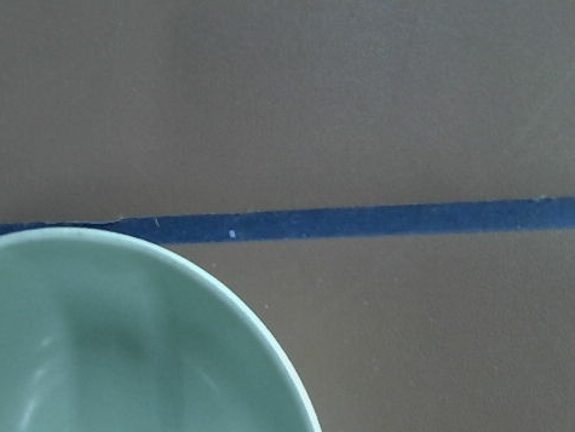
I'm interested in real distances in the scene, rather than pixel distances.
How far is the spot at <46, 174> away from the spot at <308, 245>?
Roughly 9.9 cm
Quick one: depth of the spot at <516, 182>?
Roughly 18.5 cm
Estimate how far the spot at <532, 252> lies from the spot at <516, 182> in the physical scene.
Roughly 2.3 cm
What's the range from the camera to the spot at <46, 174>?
Roughly 20.2 cm
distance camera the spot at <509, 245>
Roughly 18.2 cm
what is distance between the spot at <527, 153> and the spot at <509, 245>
Roughly 3.1 cm
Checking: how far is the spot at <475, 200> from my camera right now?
Roughly 18.5 cm
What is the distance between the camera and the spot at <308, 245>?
Roughly 18.8 cm
